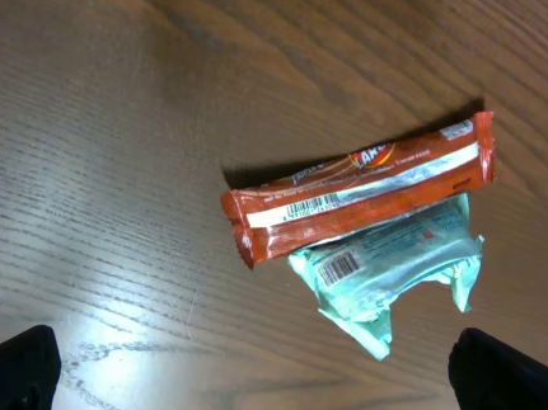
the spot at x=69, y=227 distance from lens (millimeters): 229
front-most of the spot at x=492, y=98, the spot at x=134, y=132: spot at x=134, y=132
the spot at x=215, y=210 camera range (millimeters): 249
